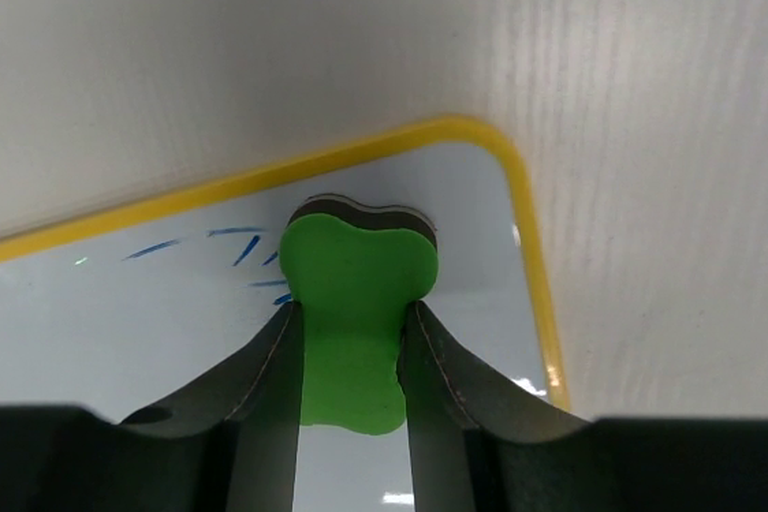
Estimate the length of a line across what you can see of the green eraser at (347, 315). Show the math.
True size ≈ 6.4 cm
Opposite edges: (329, 423), (367, 207)
Size in pixels = √((367 - 329)² + (423 - 207)²) = 219 px
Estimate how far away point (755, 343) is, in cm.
15.9
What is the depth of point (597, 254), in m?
0.150
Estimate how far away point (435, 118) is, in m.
0.136
